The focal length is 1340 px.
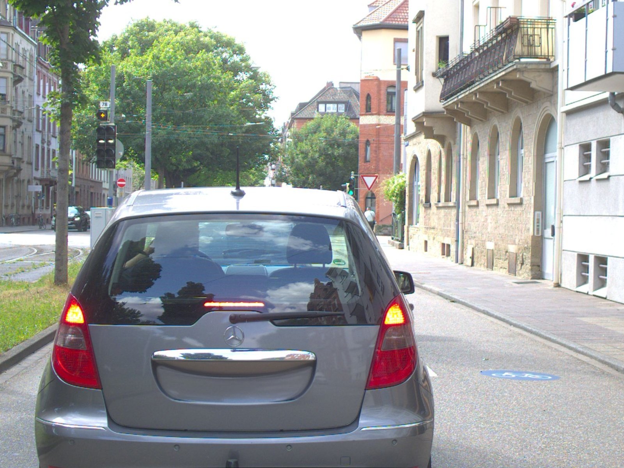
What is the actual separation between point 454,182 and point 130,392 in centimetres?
3849

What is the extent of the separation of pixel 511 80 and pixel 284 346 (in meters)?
25.0

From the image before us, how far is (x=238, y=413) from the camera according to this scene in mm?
5513

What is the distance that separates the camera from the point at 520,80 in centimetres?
2967

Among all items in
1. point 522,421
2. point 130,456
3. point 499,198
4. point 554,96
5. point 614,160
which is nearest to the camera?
point 130,456

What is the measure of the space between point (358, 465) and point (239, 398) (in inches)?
22.1

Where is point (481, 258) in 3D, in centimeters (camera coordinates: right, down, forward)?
(477, 69, 3779)

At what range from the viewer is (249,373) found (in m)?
5.54

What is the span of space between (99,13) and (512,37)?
11.1 metres

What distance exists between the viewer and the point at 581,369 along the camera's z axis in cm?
1354

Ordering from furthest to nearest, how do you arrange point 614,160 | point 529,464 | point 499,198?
point 499,198, point 614,160, point 529,464

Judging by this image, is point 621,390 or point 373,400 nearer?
point 373,400

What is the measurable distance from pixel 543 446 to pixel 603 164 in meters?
16.2

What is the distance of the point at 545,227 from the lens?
29.5m

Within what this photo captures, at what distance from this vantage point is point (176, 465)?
17.9 ft

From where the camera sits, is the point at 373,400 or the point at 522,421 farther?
the point at 522,421

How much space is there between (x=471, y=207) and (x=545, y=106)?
9.64 m

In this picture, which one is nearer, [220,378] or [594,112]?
[220,378]

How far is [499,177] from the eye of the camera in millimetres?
35531

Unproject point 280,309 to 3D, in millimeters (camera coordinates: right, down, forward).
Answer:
(-142, 338, 6001)

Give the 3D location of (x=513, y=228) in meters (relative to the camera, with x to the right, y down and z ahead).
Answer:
(5.02, -0.14, 33.36)

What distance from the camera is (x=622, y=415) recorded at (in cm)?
1043

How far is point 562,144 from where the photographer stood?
28.9 meters
